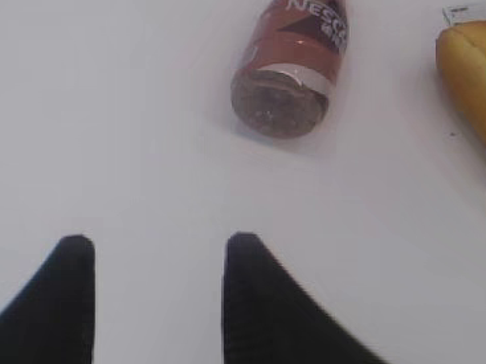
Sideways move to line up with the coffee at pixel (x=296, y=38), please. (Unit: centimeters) right 8cm
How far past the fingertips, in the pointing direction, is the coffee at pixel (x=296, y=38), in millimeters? ~271mm
